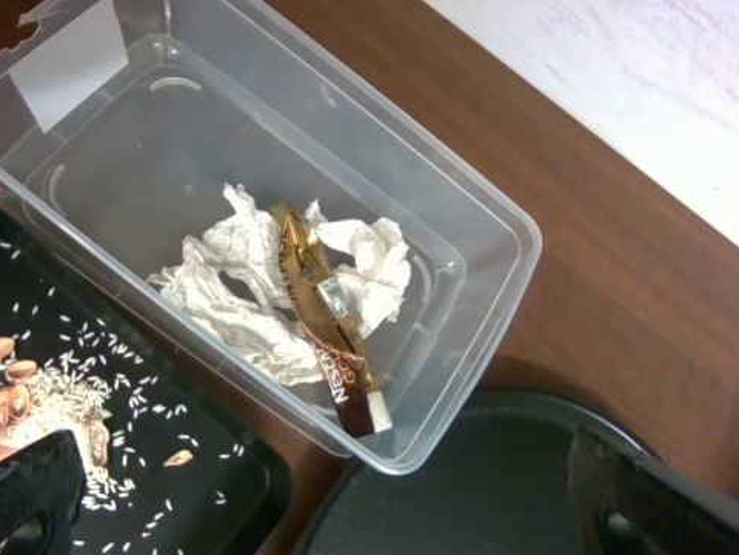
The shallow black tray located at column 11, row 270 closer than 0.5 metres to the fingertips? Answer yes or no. Yes.
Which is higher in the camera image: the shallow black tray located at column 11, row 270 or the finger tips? The shallow black tray located at column 11, row 270.
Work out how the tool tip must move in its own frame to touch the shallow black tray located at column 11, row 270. Left by 0.211 metres, down by 0.068 metres, forward by 0.228 metres.
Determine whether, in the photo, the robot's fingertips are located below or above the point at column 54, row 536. Above.
